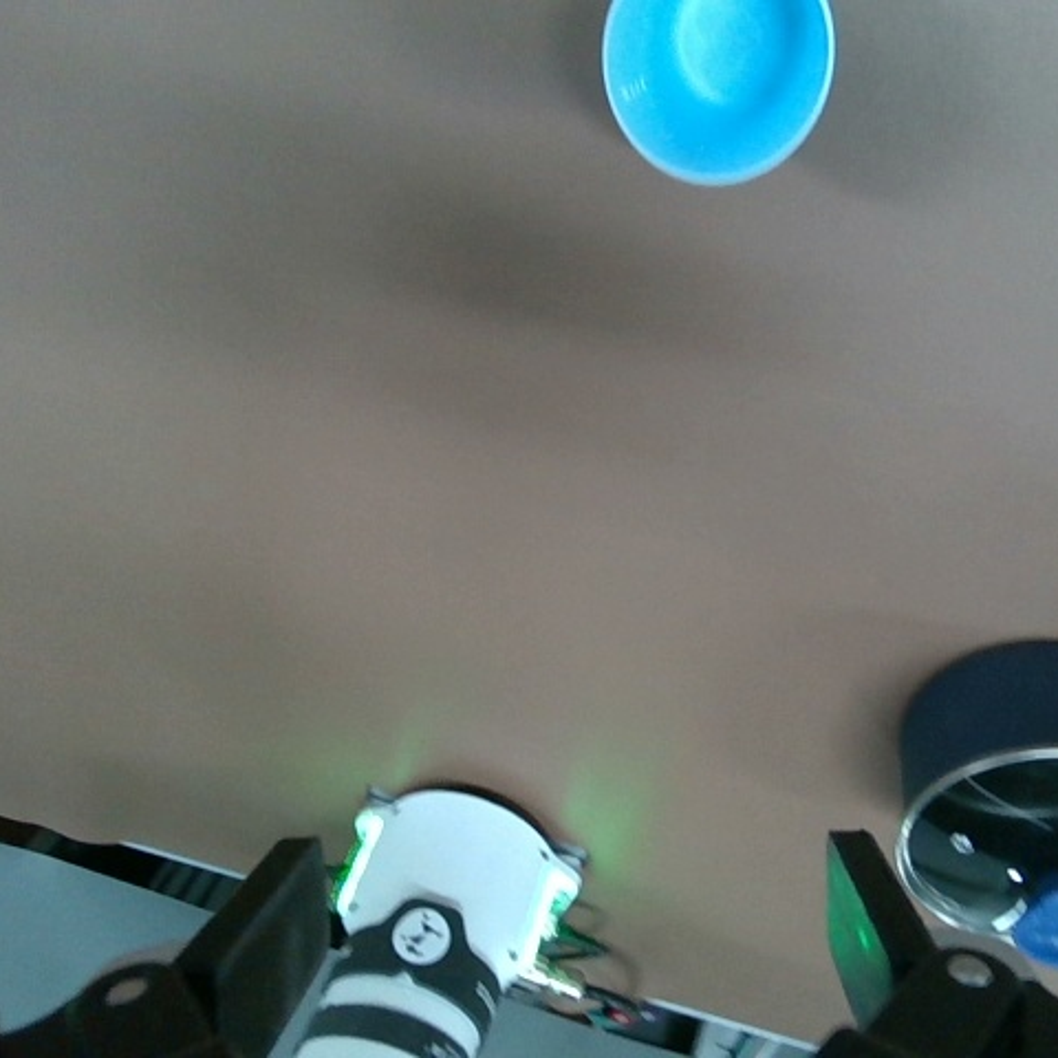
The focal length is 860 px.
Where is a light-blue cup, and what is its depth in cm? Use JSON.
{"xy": [715, 82], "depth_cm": 35.0}
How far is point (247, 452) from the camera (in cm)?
51.5
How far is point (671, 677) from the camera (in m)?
0.555
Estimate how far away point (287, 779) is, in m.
0.708
